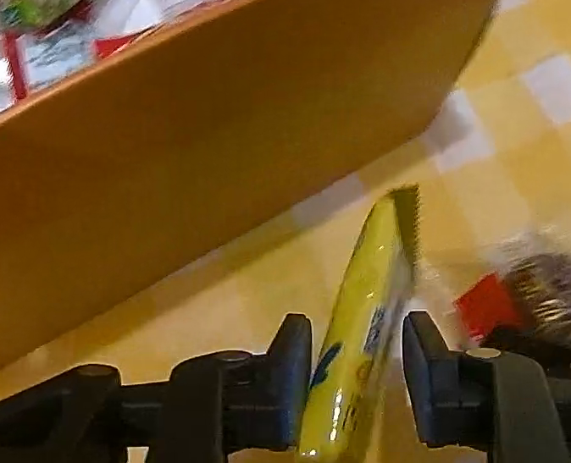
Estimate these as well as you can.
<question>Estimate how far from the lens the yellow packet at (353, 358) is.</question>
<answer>13.8 centimetres</answer>
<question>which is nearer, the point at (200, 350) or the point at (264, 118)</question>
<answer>The point at (264, 118)</answer>
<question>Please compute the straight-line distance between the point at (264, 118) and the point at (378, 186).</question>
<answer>8.6 centimetres</answer>
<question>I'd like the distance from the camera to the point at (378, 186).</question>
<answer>22.8 centimetres</answer>
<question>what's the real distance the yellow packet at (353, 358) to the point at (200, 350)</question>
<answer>7.9 centimetres</answer>
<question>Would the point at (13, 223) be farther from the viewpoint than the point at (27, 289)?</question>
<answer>No</answer>
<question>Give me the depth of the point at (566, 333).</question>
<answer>17.2 centimetres</answer>
